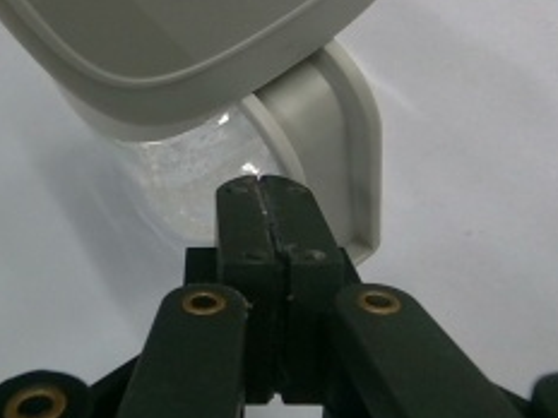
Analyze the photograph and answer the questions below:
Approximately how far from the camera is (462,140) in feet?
0.626

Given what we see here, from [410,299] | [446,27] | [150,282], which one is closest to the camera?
[410,299]

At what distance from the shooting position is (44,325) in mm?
175

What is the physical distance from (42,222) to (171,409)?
16.4 cm

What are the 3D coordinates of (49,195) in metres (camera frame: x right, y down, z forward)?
(-0.092, -0.005, 0.200)

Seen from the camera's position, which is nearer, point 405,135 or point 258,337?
point 258,337

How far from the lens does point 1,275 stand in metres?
0.187

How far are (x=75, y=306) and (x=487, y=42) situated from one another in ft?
0.600

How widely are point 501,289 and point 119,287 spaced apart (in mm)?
123

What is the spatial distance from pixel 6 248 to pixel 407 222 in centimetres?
14.8

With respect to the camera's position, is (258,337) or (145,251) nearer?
(258,337)

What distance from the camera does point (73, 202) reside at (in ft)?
0.647

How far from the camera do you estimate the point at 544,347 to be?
0.157 meters

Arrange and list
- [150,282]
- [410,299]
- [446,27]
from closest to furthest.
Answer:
[410,299] < [150,282] < [446,27]

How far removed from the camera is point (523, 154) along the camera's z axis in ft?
0.609

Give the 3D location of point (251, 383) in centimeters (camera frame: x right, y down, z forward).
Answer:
(-0.4, 2.6, 8.0)

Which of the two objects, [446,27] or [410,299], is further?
[446,27]

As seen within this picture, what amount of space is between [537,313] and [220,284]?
120 millimetres

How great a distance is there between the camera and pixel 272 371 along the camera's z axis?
0.267 ft

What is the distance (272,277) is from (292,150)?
0.040 meters

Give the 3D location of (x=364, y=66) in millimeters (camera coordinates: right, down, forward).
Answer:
(33, -57, 211)

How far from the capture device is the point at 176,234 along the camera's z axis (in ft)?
0.609

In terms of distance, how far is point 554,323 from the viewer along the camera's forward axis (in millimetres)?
160
